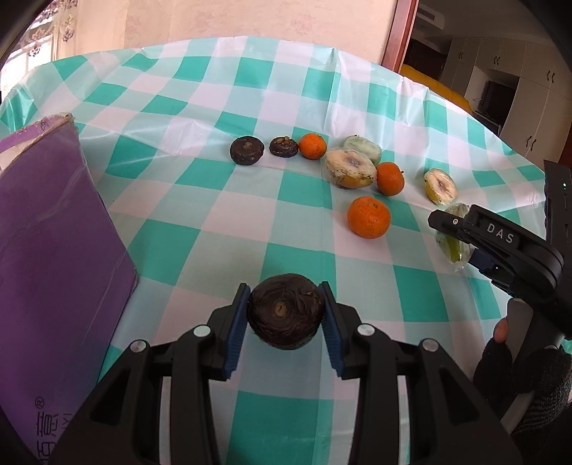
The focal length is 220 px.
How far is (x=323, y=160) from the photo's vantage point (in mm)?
294

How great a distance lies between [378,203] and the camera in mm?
186

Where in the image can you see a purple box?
(54,251)

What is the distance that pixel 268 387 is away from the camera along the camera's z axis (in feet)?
0.338

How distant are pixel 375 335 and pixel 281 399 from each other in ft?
0.230

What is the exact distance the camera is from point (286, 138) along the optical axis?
0.888 ft

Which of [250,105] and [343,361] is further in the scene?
[250,105]

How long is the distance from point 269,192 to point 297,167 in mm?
68

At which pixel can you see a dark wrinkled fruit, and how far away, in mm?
[286,315], 99 mm

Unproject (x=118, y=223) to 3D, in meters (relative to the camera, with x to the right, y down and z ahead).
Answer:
(-0.154, -0.011, 0.162)

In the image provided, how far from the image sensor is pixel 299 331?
9.6 centimetres

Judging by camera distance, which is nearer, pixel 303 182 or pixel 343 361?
pixel 343 361

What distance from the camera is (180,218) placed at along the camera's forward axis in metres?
0.180

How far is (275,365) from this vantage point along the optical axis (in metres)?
0.113

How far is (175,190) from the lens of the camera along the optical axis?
0.668ft

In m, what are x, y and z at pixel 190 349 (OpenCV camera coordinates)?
(-0.033, 0.040, 0.065)

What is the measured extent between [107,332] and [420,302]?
234 millimetres

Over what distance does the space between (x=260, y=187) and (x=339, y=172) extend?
0.086 m

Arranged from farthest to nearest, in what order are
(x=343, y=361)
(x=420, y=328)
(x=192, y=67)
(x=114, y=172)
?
1. (x=192, y=67)
2. (x=114, y=172)
3. (x=420, y=328)
4. (x=343, y=361)

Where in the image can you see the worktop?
(186,201)
